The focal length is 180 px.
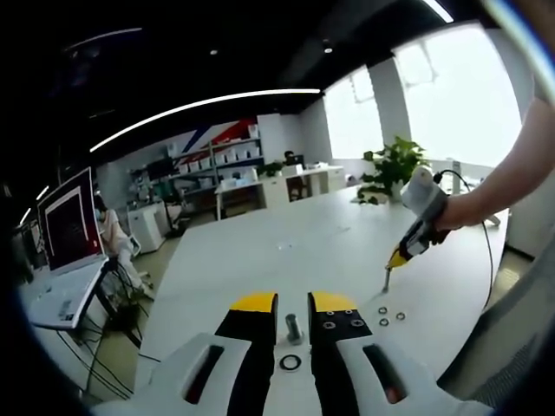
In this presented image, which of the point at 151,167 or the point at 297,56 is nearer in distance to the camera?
the point at 297,56

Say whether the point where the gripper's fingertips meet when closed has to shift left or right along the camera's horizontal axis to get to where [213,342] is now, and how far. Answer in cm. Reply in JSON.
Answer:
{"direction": "left", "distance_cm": 2.8}

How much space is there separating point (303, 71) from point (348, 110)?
130.1 centimetres

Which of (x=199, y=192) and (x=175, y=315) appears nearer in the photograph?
(x=175, y=315)

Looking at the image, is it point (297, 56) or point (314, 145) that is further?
point (314, 145)

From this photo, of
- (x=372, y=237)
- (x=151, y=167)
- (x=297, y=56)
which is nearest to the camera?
(x=372, y=237)

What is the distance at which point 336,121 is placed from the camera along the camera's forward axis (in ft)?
12.713

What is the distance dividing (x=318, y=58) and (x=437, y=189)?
3.658 metres

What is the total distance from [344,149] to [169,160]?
391.4cm

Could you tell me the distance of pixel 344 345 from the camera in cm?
5.7

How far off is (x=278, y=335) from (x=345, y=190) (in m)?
1.206

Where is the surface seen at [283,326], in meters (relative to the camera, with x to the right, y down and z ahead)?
(-0.011, 0.220, 0.303)

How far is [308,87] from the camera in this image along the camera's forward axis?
156.25 inches

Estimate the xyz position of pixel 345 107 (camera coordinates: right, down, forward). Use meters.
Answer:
(1.235, -2.261, 3.419)

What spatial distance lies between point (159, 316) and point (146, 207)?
376.3 cm

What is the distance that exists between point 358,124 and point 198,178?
460.0 cm

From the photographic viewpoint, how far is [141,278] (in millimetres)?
1871

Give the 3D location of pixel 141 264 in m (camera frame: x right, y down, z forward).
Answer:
(-2.511, 0.909, 2.287)

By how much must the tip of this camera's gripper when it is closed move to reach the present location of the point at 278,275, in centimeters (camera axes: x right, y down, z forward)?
(-2.5, 12.2, 35.2)

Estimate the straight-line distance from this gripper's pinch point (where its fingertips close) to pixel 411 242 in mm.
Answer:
256

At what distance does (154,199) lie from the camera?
11.642ft

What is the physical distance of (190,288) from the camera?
1.473 feet

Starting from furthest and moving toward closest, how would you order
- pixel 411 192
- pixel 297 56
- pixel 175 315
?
1. pixel 297 56
2. pixel 175 315
3. pixel 411 192

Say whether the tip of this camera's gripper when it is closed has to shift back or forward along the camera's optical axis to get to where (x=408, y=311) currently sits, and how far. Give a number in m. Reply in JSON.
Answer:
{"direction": "forward", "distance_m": 0.134}

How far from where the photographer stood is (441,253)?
1.243ft

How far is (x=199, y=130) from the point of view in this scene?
4906mm

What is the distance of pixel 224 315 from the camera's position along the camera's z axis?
0.345 metres
